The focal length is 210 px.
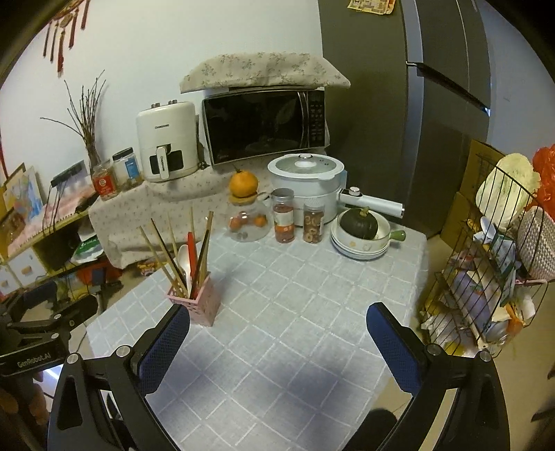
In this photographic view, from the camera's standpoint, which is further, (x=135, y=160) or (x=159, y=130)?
(x=135, y=160)

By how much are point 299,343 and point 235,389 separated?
0.15 metres

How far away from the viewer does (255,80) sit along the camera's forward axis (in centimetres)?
53.8

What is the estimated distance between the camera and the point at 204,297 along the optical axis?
1.239 feet

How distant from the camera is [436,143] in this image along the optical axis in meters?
0.57

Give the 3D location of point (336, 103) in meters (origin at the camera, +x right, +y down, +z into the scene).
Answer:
(0.278, -0.684, 0.850)

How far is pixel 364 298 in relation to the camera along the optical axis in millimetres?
447

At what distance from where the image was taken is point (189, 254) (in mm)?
369

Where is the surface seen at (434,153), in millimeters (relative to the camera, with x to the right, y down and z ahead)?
(584, -340, 595)

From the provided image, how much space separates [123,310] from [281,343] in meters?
0.42

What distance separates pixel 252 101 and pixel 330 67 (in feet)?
1.04

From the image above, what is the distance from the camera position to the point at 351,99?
0.75 m

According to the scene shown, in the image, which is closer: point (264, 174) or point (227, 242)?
point (227, 242)

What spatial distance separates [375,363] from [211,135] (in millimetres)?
769

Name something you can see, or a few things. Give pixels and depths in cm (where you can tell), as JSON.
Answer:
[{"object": "wire rack", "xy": [486, 271]}, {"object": "holder", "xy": [197, 301], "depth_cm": 35.0}]

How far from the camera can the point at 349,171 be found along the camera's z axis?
957 millimetres

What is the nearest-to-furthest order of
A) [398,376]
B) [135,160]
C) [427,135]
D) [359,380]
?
1. [398,376]
2. [359,380]
3. [427,135]
4. [135,160]

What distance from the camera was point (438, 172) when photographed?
66.5 cm
